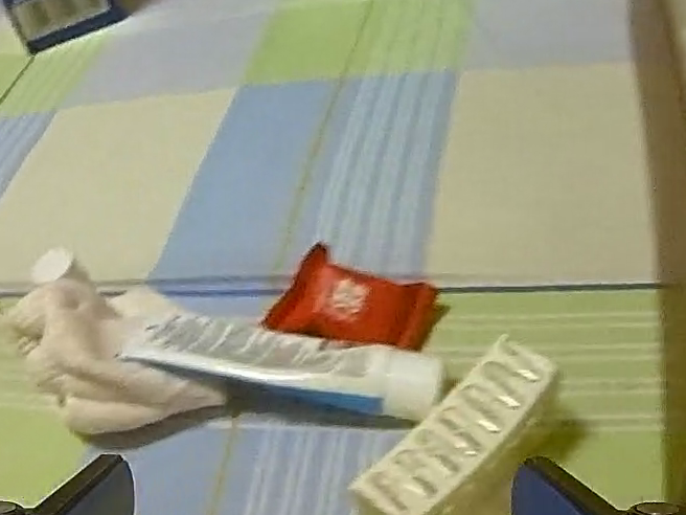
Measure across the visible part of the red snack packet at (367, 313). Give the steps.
True size: about 6.5 cm
Opposite edges: (291, 284), (426, 336)
Size in pixels = sqrt((426 - 291)^2 + (336 - 284)^2) = 145 px
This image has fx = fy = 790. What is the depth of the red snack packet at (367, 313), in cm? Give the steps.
Depth = focal length * true size / size in pixels = 790 * 6.5 / 145 = 35.4 cm
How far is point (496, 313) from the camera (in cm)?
35.1
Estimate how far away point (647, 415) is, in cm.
29.9
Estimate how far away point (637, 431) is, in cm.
29.6
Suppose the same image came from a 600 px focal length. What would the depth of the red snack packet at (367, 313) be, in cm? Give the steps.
Depth = focal length * true size / size in pixels = 600 * 6.5 / 145 = 26.9 cm
